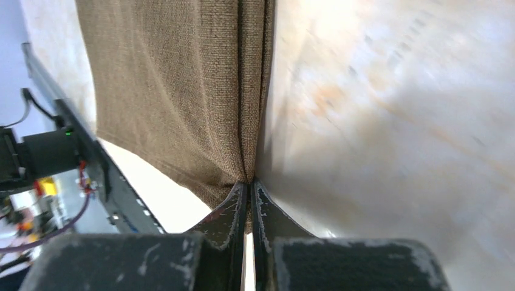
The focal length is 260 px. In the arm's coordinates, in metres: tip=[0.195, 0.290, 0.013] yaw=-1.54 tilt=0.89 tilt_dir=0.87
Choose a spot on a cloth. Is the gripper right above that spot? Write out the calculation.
Cloth: at (179, 51)
Spot straight below the gripper: (255, 181)
Error right in the image ≈ -0.055 m
Error up in the image ≈ 0.071 m
Image right, in the arm's axes = (cos(yaw), sin(yaw)) = (cos(-1.54), sin(-1.54)) = (0.031, -1.000)
Image up, in the arm's axes = (-sin(yaw), cos(yaw)) = (1.000, 0.031)
Move = error right × image right + error up × image up = -0.055 × (0.031, -1.000) + 0.071 × (1.000, 0.031) = (0.069, 0.057) m
Target = tip + move = (0.195, 0.290) + (0.069, 0.057) = (0.264, 0.347) m
Length of the move = √(0.069² + 0.057²) = 0.089 m
Lined up (within 0.02 m)? 0.089 ≥ 0.02, so no
